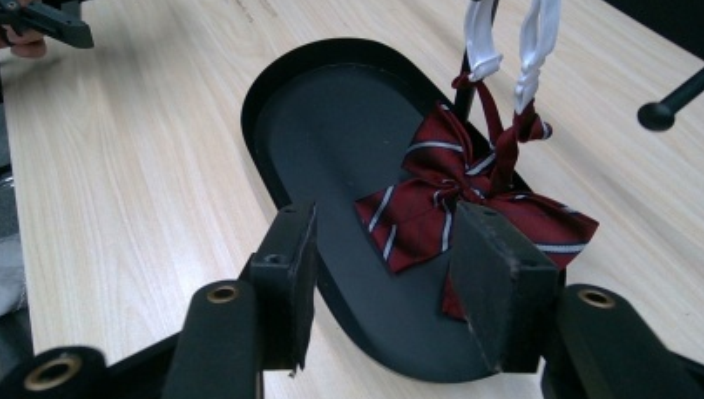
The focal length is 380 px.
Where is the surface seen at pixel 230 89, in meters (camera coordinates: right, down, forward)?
(-0.117, -0.106, 0.365)

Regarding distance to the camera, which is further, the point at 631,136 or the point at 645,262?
the point at 631,136

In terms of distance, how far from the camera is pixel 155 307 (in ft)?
0.878

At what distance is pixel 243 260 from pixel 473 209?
21.9 centimetres

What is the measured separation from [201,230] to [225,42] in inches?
8.57

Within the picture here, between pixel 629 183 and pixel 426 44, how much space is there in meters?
0.213

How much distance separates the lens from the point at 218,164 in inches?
12.75

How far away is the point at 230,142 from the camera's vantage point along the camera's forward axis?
33.5cm

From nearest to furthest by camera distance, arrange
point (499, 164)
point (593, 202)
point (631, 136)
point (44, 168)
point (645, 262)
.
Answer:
point (499, 164) → point (645, 262) → point (593, 202) → point (631, 136) → point (44, 168)

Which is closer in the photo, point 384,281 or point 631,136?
point 384,281

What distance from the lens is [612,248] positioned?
26.2cm

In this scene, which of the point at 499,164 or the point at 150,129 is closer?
the point at 499,164

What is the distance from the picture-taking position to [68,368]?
0.054m

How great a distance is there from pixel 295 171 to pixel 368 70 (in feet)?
0.406

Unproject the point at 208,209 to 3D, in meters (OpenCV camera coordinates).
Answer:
(-0.116, 0.008, 0.303)

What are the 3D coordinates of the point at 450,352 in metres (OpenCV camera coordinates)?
(0.062, 0.096, 0.236)

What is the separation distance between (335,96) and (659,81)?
0.921 ft

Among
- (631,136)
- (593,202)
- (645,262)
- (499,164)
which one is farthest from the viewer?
(631,136)

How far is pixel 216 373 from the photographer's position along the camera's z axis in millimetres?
52

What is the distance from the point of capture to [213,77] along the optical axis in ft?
1.233

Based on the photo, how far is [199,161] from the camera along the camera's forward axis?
327 mm

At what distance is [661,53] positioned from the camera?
0.343 m

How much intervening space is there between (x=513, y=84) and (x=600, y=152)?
0.303 ft
